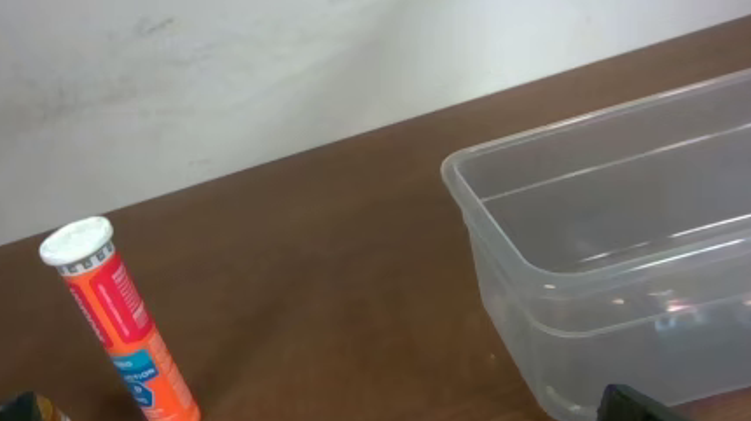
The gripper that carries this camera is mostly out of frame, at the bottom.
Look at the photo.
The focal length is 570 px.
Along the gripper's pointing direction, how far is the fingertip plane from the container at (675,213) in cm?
24cm

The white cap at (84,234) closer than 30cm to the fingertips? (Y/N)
Y

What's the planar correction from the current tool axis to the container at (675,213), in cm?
22cm right; 8cm down

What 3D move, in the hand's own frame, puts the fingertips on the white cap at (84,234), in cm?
11cm left; 5cm down; 16cm forward

